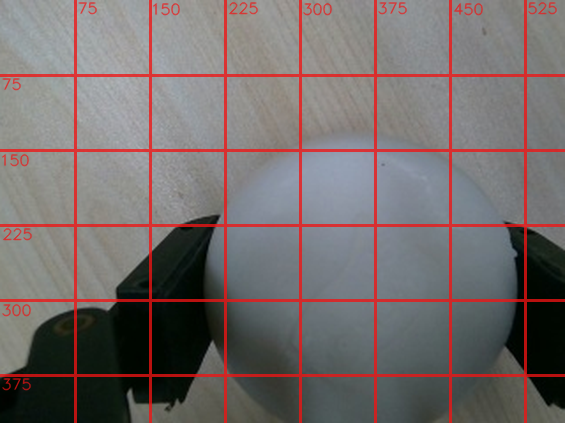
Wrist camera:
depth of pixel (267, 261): 3 inches
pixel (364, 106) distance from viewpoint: 4 inches
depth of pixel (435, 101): 4 inches
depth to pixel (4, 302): 5 inches
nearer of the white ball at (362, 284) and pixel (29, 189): The white ball at (362, 284)
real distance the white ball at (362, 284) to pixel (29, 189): 4 inches
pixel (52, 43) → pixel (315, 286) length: 4 inches
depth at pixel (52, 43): 4 inches
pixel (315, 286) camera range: 3 inches
